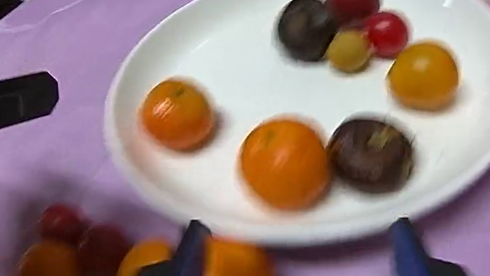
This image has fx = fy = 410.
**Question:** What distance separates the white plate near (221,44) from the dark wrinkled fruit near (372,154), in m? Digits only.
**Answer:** 0.173

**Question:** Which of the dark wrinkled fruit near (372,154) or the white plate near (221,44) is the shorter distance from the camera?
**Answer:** dark wrinkled fruit

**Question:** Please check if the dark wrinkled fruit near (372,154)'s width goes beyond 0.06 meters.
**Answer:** No.

